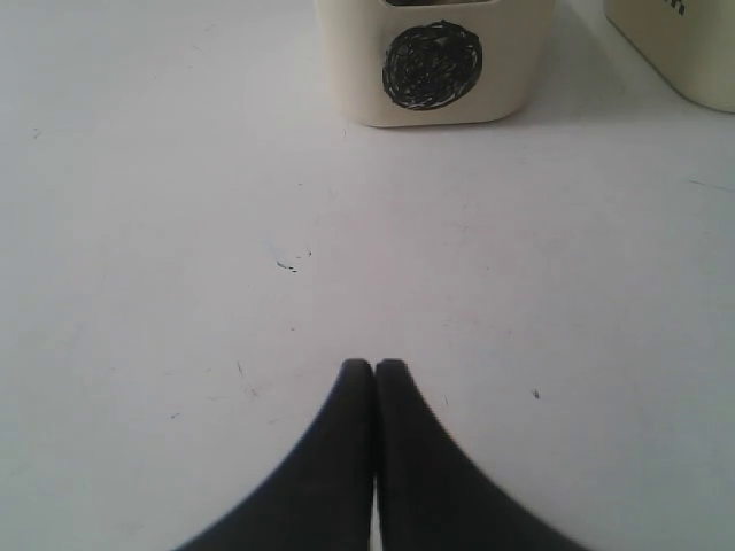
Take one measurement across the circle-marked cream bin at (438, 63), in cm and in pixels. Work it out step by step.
Real size ≈ 14.8 cm
Opposite edges: (327, 63), (536, 63)
Apparent size = 536 − 327 = 209 px
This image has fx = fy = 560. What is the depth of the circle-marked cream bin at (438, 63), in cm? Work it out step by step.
Distance = focal length × real size / apparent size = 560 × 14.8 / 209 = 39.7 cm
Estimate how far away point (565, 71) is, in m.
0.483
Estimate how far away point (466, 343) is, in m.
0.279
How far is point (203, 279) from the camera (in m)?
0.319
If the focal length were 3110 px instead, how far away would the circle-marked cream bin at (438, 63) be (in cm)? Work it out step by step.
Distance = focal length × real size / apparent size = 3110 × 14.8 / 209 = 220.2 cm
